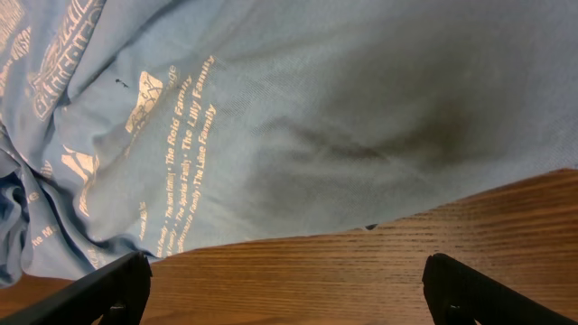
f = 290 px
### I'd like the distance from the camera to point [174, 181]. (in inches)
7.0 in.

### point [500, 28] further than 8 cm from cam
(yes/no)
Yes.

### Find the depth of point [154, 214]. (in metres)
0.203 m.

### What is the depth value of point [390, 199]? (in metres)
0.148 m.

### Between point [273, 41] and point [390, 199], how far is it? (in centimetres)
10.0 cm.

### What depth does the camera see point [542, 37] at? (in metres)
0.118 m.

